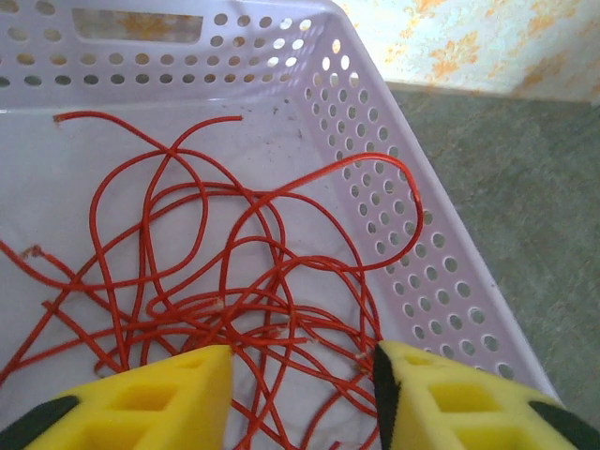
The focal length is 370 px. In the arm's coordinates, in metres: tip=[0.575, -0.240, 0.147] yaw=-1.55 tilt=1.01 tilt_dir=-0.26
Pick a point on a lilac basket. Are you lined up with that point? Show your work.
Lilac basket: at (441, 272)
Going straight down, the gripper lands at: (211, 394)
Offset right in the picture ≈ 0.111 m
Offset up in the picture ≈ 0.061 m
Picture right, in the arm's axes = (cos(yaw), sin(yaw)) = (cos(-1.55), sin(-1.55)) = (0.021, -1.000)
Picture up, in the arm's axes = (-sin(yaw), cos(yaw)) = (1.000, 0.021)
Move = offset right × picture right + offset up × picture up = 0.111 × (0.021, -1.000) + 0.061 × (1.000, 0.021) = (0.063, -0.110) m
Goal = tip + move = (0.575, -0.240) + (0.063, -0.110) = (0.638, -0.350) m
Length of the move = √(0.063² + (-0.110)²) = 0.127 m
Lined up (within 0.02 m)? 0.127 ≥ 0.02, so no
